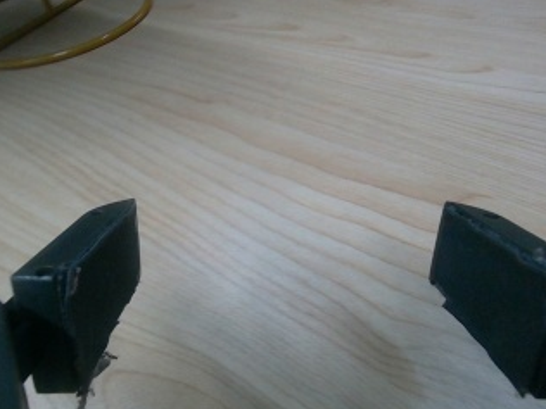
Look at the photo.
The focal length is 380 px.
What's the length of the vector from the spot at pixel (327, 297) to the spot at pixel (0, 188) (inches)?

Straight line: 6.1 inches.

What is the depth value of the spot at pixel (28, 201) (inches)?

Depth: 6.3 inches.

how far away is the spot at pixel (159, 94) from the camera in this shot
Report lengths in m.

The camera is 0.213 meters from the spot at pixel (159, 94).

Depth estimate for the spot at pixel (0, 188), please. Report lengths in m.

Somewhere near 0.167 meters.

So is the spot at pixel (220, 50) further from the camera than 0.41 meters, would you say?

no

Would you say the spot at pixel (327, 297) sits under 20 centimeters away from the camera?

yes

